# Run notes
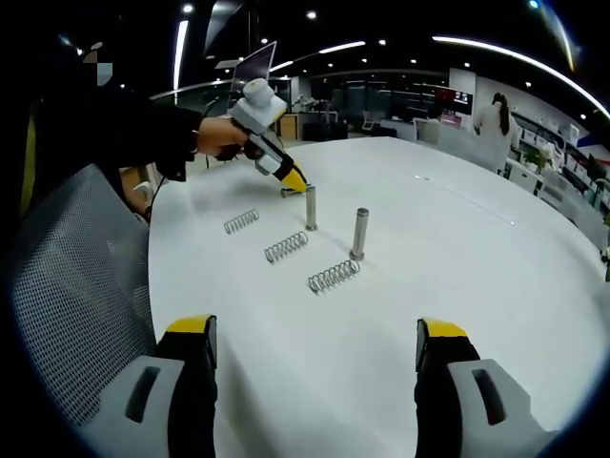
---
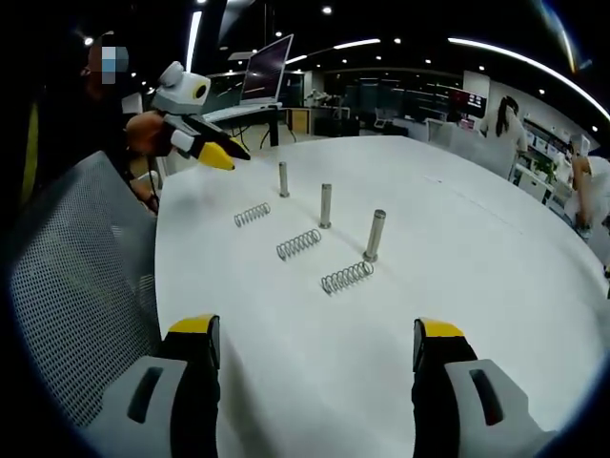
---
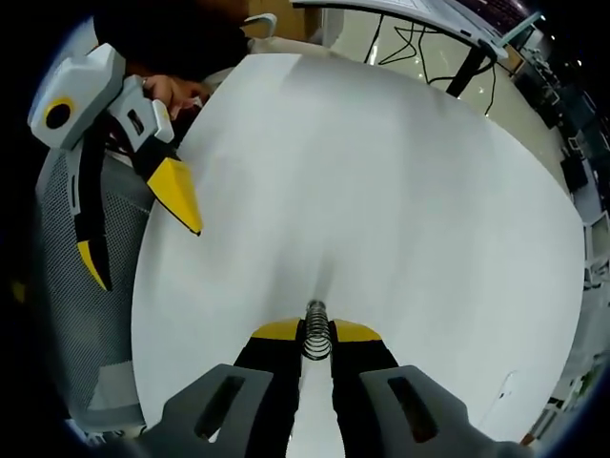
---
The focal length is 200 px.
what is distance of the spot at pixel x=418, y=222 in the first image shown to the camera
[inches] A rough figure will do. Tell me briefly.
Looks like 11 inches.
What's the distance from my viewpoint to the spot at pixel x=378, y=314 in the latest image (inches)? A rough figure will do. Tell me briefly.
It's 7 inches away.
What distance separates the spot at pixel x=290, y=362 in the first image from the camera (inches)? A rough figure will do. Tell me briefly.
5 inches, roughly.
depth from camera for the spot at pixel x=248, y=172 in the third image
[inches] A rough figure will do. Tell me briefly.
8 inches from the camera.
